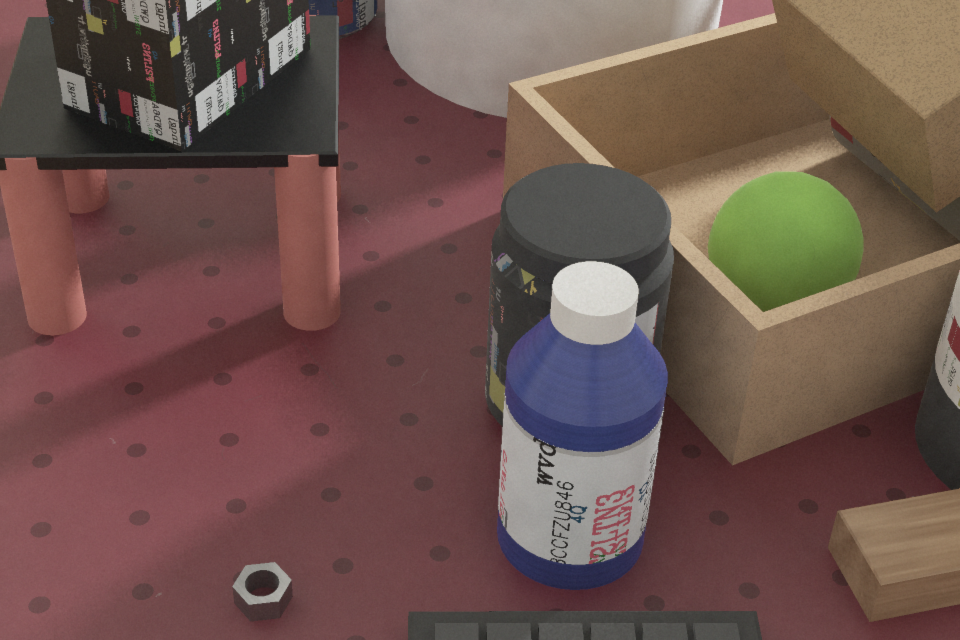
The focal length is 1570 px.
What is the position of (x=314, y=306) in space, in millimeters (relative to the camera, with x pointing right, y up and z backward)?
(-75, 6, -709)

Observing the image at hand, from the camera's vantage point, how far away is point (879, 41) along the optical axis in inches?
27.19

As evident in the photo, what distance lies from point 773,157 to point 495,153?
14.7 cm

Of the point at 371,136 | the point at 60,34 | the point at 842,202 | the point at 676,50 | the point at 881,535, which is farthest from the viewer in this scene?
the point at 371,136

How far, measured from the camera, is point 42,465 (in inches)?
25.51

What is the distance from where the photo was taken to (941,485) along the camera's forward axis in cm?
65.6

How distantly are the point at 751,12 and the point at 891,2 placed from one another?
25.9 cm

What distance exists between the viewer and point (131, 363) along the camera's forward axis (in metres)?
0.697

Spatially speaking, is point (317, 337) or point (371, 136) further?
point (371, 136)

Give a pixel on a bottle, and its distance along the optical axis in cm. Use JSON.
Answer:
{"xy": [580, 434], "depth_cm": 55.2}

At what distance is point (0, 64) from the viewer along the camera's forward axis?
0.883 m

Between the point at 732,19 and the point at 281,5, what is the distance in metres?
0.359

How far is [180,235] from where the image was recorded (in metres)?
0.769

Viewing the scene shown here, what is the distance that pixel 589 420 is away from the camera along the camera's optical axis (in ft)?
1.802

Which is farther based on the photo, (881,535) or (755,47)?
(755,47)

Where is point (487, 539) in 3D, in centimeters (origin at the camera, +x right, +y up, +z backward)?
(0.3, -8.7, -62.5)

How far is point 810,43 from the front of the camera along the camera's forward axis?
72.8 centimetres

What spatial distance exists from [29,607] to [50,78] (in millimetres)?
239
